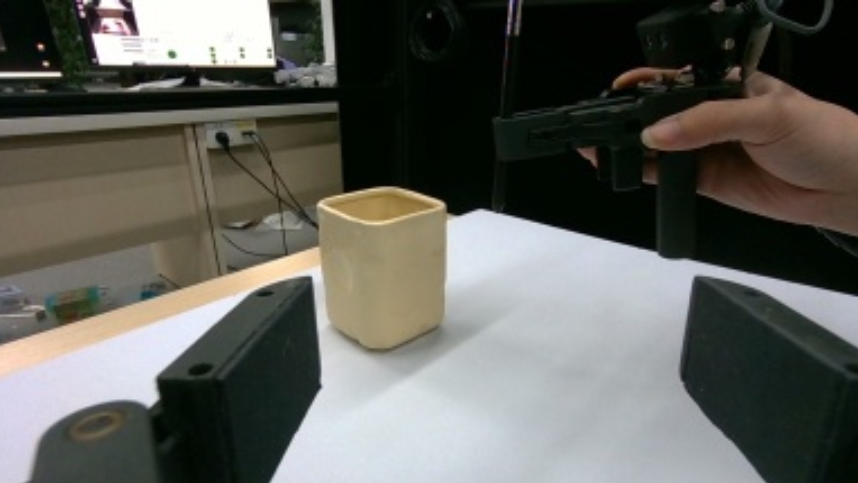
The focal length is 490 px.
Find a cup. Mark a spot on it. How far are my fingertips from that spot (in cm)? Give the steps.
Where the fingertips would meet: at (504, 302), depth ≈ 11.4 cm
Cup: at (385, 268), depth ≈ 34.8 cm
Ahead = object depth - fingertip depth = 34.8 - 11.4 = 23.4 cm
Right of the fingertips ≈ -6.5 cm
Down from the fingertips ≈ -0.8 cm
Straight-line distance = √(ahead² + right² + down²) = √(23.4² + (-6.5)² + (-0.8)²) = 24.3 cm
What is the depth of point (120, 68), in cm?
161.3
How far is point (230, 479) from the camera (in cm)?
6.7
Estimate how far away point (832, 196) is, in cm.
27.1
